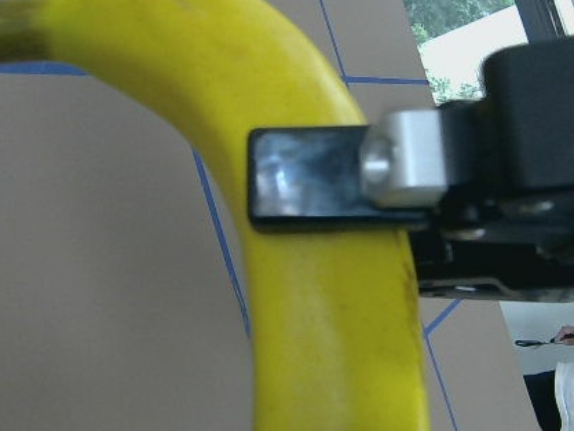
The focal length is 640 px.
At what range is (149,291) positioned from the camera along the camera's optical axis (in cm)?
52.7

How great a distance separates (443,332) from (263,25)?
936mm

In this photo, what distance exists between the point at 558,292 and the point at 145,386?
39.3 cm

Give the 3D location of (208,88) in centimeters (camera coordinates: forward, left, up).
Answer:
(15.1, 1.9, 3.0)

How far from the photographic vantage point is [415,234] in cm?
14.9

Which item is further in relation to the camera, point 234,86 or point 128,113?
point 128,113

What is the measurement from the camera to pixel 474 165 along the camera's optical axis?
11.6cm

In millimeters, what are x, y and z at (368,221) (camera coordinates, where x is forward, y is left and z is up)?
(128, -16, -1)

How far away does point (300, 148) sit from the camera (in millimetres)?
130

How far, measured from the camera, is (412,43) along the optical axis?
1.259 m

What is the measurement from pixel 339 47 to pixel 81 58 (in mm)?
833

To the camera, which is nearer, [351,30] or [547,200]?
[547,200]

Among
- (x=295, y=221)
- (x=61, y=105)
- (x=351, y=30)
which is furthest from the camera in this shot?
(x=351, y=30)

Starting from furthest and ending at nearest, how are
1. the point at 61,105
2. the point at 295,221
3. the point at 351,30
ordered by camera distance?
the point at 351,30 → the point at 61,105 → the point at 295,221

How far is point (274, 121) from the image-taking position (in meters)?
0.146

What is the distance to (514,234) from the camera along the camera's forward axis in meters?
0.129

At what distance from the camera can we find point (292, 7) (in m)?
0.866

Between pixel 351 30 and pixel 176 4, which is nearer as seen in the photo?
pixel 176 4

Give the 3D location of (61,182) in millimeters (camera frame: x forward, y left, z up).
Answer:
(478, 169, 25)

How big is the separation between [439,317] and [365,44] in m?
0.459

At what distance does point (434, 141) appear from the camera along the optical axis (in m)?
0.117

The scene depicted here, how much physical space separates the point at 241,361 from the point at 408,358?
485mm
